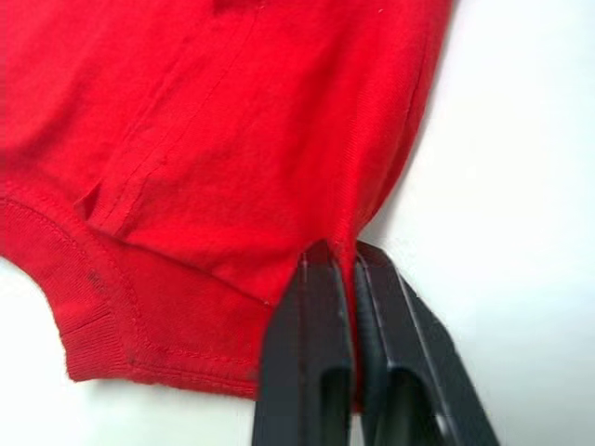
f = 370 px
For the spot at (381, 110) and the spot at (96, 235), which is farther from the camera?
the spot at (96, 235)
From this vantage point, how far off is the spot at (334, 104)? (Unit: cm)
10.9cm
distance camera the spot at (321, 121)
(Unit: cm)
11.0cm
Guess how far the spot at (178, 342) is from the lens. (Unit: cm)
10.0cm
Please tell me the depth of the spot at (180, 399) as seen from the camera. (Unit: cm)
9.7cm
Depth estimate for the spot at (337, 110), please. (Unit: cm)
10.7cm
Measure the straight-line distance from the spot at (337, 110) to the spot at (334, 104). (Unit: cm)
0.3cm
